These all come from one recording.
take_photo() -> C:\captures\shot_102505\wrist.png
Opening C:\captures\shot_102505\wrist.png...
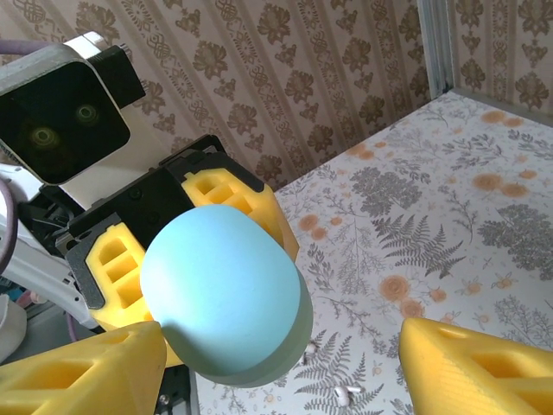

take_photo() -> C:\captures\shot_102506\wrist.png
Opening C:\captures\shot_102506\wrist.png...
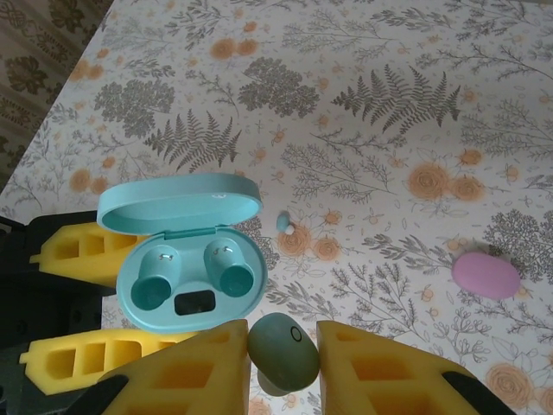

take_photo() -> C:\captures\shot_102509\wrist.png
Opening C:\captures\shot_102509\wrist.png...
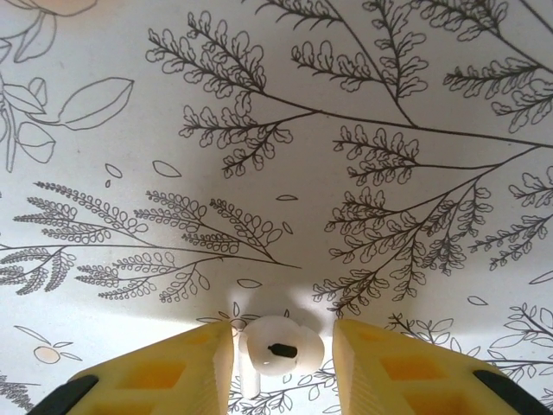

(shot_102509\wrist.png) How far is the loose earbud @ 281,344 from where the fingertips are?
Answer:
0.5 cm
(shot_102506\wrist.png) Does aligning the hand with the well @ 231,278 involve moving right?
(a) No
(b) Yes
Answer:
a
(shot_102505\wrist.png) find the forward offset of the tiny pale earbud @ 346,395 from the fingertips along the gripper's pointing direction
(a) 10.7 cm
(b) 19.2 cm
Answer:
b
